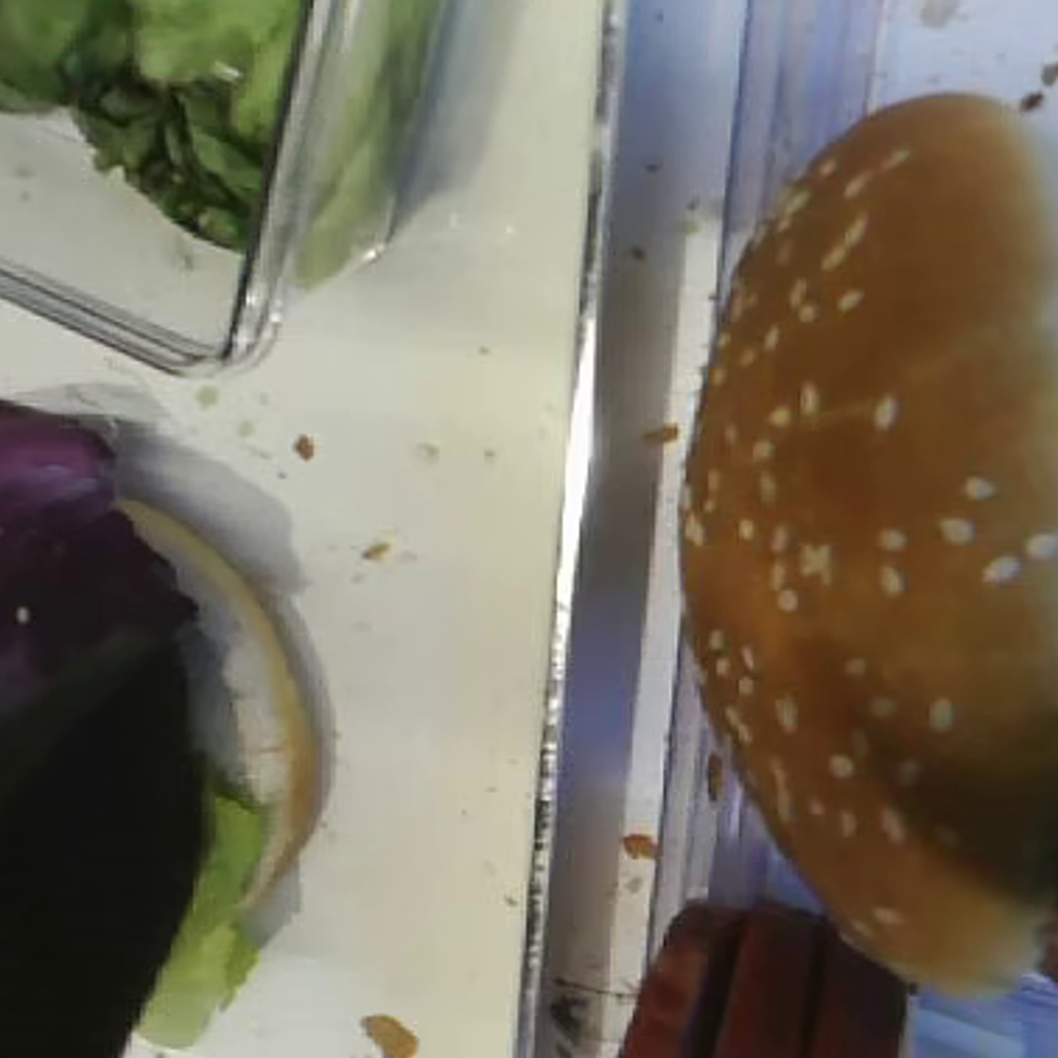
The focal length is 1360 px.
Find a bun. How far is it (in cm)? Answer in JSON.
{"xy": [894, 502], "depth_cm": 12.1}
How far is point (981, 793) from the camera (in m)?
0.116
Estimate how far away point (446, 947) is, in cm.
25.4
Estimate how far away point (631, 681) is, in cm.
23.1
